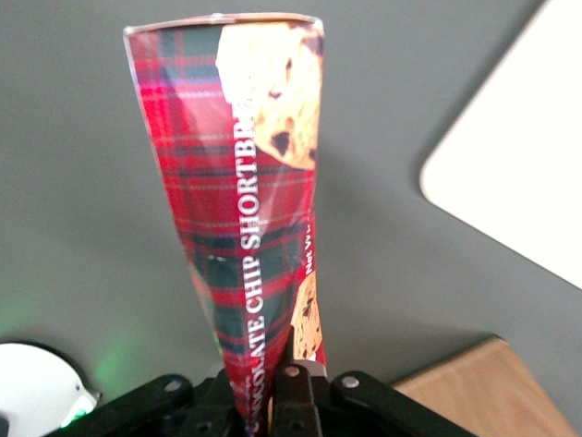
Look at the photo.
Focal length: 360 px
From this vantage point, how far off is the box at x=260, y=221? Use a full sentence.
Looking through the camera, the box at x=260, y=221 is about 0.085m away.
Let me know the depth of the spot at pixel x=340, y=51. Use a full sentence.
The distance between the lens and the spot at pixel x=340, y=51 is 0.318m.
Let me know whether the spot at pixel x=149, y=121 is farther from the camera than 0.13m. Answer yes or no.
No.
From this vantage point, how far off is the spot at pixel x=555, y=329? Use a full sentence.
The distance between the camera and the spot at pixel x=555, y=329 comes out to 0.445m.
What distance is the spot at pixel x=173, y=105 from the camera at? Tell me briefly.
The camera depth at the spot at pixel x=173, y=105 is 0.074m.
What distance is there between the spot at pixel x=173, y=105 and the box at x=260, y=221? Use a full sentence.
The distance separating the spot at pixel x=173, y=105 and the box at x=260, y=221 is roughly 0.031m.
